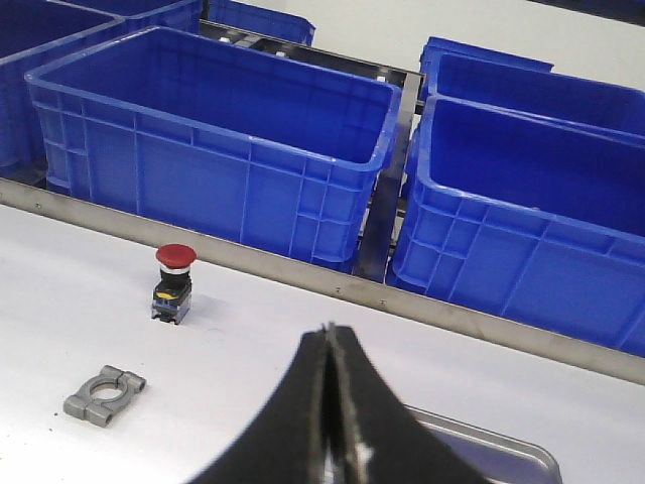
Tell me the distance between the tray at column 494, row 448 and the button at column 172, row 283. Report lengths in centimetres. 34.3
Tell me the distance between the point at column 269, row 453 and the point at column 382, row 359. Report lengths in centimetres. 48.9
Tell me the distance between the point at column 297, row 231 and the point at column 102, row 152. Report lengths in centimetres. 25.6
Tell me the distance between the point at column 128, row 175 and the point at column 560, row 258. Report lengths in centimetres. 51.4
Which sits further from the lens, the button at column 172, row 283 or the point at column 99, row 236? point at column 99, row 236
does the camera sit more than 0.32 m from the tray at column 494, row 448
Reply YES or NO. YES
